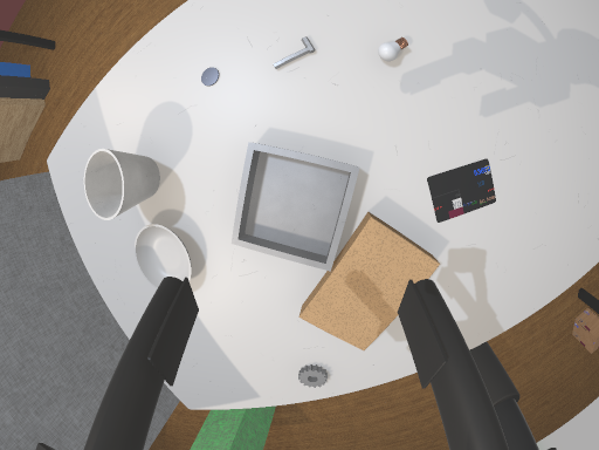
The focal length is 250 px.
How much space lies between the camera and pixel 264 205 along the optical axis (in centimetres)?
28.2

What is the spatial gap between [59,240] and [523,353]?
2433mm

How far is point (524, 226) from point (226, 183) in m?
0.386

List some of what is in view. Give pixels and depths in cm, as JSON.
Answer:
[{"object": "bulb", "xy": [392, 49], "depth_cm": 20.2}, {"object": "coin", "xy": [210, 76], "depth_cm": 25.3}, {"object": "cup", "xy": [110, 185], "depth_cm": 26.9}, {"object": "card", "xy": [461, 190], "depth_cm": 24.5}, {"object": "bowl", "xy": [162, 254], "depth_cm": 32.2}, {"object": "hex key", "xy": [296, 54], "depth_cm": 23.0}]

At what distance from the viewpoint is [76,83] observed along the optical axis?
3.711ft

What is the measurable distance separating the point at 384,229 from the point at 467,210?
11.2cm

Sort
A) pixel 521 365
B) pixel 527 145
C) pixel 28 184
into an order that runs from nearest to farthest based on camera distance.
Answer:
pixel 527 145, pixel 28 184, pixel 521 365

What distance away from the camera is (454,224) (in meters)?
0.257

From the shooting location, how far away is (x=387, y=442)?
1.528m

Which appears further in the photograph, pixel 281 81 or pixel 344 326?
pixel 344 326

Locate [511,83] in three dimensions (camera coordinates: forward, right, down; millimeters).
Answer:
(198, 260, -173)

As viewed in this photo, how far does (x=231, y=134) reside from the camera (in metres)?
0.270

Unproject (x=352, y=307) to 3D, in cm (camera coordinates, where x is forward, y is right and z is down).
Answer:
(27.0, 6.0, 9.3)

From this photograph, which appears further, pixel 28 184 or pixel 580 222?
pixel 28 184

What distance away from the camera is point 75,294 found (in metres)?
0.377

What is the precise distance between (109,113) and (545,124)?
62.0cm

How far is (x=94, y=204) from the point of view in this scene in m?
0.241

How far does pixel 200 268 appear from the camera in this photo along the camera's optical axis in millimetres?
321
